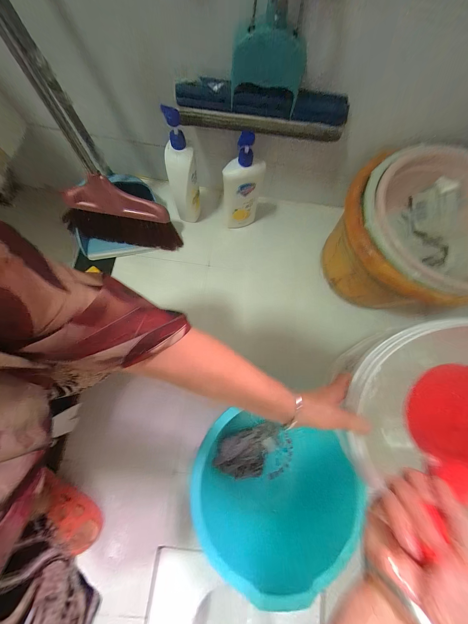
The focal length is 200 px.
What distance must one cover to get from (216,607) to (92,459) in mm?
562

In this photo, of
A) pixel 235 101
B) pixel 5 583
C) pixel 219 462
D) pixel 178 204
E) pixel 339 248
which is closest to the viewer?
pixel 5 583

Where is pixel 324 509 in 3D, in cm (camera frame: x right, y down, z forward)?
(20.2, 43.9, 43.8)

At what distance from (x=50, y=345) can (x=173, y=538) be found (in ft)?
2.056

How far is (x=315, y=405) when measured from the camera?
0.903 feet

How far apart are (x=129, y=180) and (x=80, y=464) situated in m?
0.799

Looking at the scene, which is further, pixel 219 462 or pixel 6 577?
pixel 219 462

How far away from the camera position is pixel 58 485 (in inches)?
19.08

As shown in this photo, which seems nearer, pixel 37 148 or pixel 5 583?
pixel 5 583

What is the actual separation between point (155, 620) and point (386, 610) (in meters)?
0.644

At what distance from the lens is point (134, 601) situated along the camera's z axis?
18.07 inches

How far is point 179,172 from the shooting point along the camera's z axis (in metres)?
0.519

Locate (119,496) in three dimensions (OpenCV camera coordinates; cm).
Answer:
(-29.6, 47.7, 50.9)

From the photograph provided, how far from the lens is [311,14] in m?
0.359

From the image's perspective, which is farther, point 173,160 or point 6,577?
point 173,160

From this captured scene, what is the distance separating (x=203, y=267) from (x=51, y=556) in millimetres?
627

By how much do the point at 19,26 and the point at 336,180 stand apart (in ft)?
2.468

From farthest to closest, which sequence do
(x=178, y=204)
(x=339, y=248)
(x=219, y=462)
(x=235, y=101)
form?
(x=178, y=204), (x=339, y=248), (x=219, y=462), (x=235, y=101)

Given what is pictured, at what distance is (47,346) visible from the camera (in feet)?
0.582

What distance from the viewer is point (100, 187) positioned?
20.54 inches

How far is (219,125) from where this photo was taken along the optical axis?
0.469 metres

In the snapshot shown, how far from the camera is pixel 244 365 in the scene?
263 millimetres

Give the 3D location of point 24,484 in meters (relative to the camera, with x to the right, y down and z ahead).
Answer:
(-0.204, 0.168, 0.192)
